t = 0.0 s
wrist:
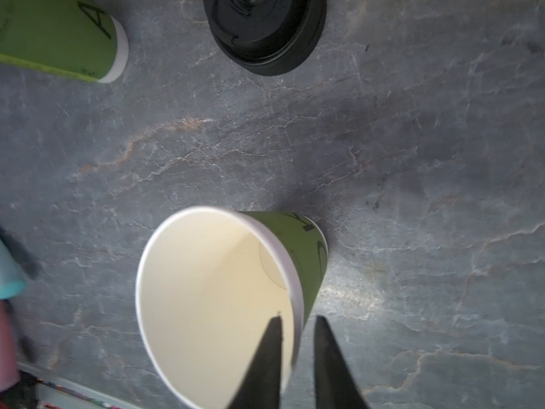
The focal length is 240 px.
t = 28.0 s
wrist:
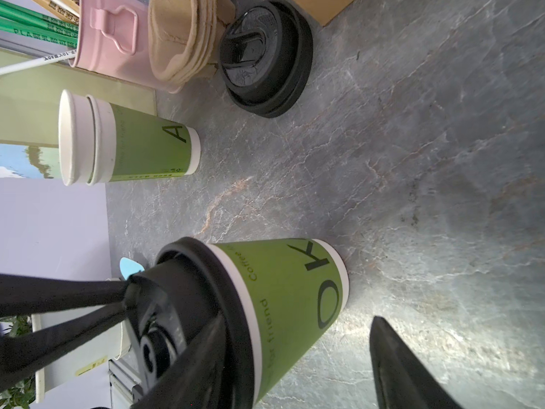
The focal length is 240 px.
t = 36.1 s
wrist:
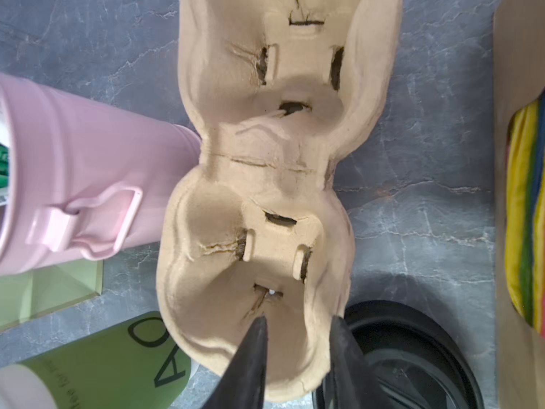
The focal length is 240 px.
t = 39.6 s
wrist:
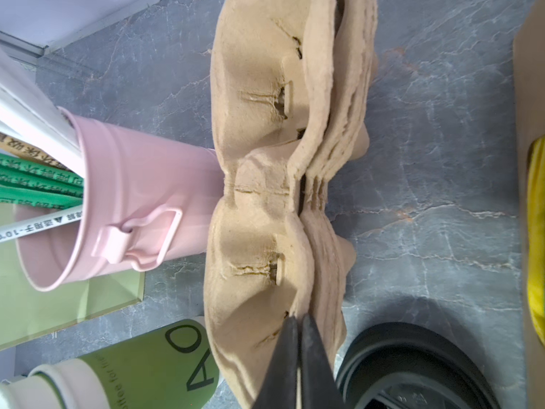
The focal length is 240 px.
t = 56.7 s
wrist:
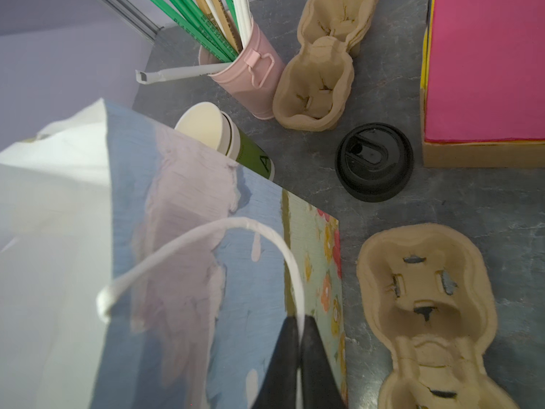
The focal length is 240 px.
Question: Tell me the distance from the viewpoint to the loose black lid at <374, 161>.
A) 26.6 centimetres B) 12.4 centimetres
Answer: A)

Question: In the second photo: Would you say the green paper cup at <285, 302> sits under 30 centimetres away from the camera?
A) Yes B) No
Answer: A)

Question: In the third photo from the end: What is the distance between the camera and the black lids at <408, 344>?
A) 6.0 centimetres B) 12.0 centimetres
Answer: B)

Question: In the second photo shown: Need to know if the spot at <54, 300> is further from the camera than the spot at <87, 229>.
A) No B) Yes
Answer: A)

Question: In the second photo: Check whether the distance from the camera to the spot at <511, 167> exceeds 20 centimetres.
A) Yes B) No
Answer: B)

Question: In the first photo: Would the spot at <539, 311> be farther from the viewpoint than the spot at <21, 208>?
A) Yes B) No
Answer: B)

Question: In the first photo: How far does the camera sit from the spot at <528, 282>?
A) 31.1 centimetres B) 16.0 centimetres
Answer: B)

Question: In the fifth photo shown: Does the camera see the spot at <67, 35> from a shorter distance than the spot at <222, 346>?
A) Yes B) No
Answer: B)

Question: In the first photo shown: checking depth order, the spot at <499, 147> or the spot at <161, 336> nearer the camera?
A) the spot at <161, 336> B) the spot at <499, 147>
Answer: A)

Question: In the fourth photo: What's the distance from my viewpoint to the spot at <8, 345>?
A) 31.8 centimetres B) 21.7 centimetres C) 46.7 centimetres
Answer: B)

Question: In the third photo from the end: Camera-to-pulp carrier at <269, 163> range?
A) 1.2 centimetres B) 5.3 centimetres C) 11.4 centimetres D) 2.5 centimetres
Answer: C)

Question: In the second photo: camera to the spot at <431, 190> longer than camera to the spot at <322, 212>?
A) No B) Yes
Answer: A)

